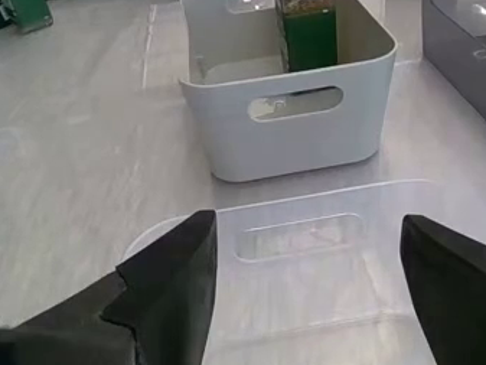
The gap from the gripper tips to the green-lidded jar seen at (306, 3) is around 0.278 m.
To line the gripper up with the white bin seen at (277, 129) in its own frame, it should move 0.002 m left and 0.037 m down.
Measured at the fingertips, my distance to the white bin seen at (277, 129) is 0.193 m.
